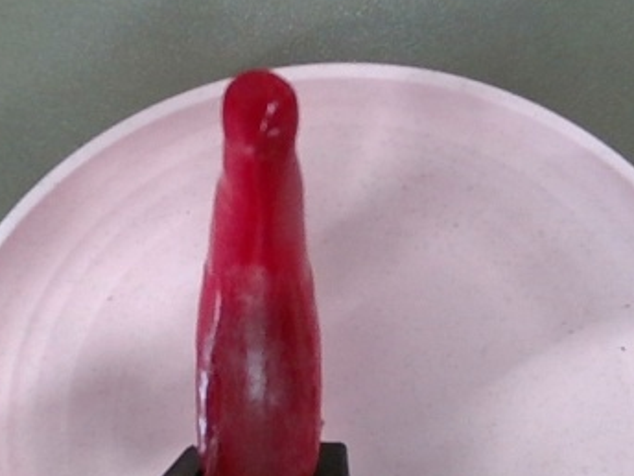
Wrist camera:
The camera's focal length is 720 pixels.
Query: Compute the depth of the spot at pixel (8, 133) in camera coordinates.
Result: 17 cm
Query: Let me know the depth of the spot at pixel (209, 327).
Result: 13 cm
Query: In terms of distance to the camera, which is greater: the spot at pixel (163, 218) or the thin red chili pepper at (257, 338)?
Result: the spot at pixel (163, 218)
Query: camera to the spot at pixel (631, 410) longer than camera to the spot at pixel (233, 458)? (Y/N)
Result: Y
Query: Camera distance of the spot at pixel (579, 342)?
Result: 18 cm
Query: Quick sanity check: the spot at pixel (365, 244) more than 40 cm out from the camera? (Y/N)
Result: N
